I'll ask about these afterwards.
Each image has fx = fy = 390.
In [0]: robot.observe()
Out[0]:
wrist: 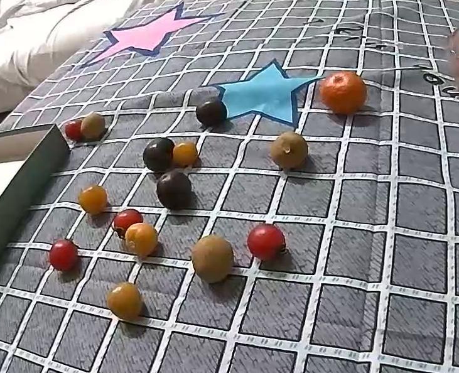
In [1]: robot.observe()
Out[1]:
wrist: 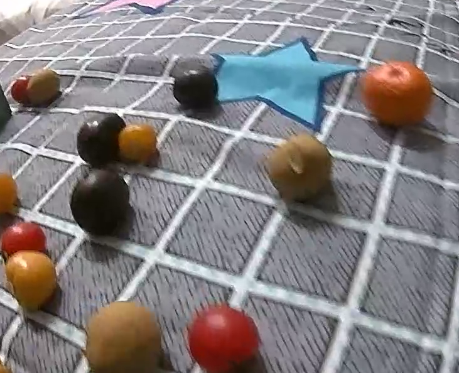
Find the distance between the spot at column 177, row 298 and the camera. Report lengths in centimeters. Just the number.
13

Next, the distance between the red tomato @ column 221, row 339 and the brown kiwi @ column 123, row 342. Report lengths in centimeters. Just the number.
3

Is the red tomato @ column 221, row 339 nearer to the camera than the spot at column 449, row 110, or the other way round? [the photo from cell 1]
red tomato @ column 221, row 339

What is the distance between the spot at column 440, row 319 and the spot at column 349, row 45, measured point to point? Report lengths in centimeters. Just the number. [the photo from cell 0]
34

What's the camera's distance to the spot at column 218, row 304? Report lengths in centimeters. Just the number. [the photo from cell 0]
21

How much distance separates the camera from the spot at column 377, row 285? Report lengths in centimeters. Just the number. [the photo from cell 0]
20

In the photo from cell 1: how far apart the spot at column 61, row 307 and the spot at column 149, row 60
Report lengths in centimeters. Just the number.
19

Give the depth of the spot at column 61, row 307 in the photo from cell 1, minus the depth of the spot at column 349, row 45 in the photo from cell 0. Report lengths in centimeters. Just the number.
-28

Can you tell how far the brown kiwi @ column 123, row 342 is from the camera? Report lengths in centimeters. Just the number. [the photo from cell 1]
10

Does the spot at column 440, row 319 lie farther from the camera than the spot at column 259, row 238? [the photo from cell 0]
nope

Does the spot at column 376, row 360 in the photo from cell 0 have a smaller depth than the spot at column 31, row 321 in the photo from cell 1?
nope

